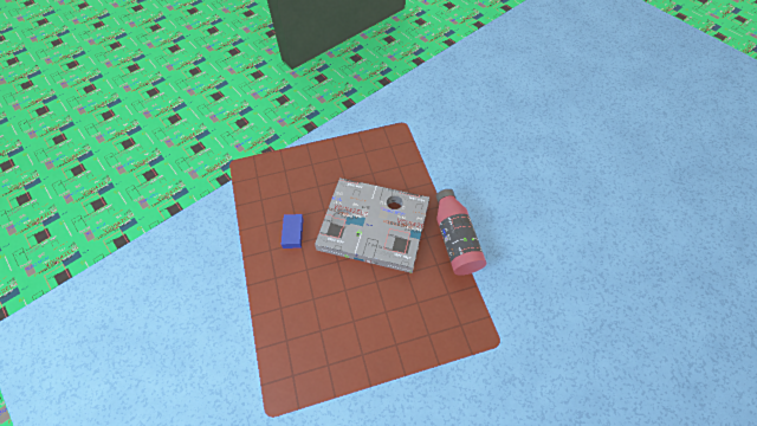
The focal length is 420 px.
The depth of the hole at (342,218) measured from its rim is 0.6 centimeters.
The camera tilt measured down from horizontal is 60 deg.
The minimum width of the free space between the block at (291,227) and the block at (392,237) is 2.5 centimeters.
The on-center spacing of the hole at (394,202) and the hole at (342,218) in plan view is 8.9 centimeters.
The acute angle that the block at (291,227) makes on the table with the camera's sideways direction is 88 deg.
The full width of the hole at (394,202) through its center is 2.7 centimeters.
